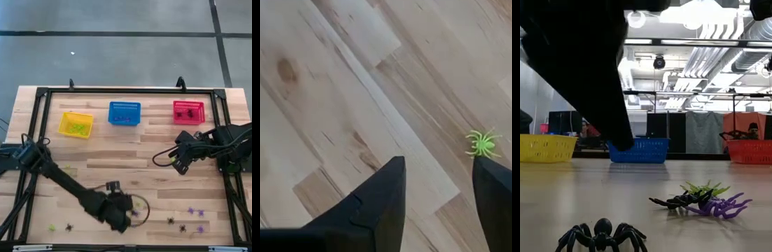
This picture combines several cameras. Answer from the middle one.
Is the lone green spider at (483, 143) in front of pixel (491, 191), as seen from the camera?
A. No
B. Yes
A

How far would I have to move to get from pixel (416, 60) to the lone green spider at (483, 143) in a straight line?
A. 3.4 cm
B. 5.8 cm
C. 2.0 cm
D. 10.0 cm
D

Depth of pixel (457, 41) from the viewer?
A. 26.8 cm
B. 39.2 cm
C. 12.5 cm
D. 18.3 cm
A

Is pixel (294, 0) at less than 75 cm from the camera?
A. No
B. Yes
B

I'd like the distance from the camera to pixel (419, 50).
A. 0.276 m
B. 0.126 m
A

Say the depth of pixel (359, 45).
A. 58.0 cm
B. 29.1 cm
B

